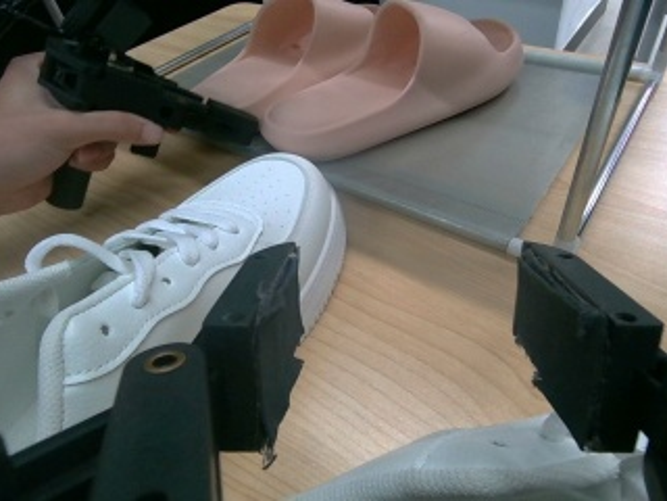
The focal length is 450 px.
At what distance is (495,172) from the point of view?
319 millimetres

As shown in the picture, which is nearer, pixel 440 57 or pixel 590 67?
pixel 440 57

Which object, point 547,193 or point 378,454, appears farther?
point 547,193

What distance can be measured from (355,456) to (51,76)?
278 millimetres

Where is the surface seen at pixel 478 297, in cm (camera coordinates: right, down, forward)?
(8.2, 2.7, 25.0)

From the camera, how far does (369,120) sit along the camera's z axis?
34.5cm

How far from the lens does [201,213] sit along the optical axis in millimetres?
223

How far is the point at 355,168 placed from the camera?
34.9 centimetres

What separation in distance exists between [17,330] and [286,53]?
370 mm

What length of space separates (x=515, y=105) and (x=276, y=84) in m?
0.211

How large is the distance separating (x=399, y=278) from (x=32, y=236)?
27.9 centimetres

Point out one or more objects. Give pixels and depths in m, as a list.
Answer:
- laced sneaker (138, 303): 0.159 m

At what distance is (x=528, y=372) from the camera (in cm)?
21.4

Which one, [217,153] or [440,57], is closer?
[440,57]

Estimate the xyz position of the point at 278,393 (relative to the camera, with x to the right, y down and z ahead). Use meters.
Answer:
(-0.010, 0.026, 0.085)

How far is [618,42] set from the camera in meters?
0.162

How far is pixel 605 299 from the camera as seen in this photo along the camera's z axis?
0.244 ft

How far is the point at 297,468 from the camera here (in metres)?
0.202
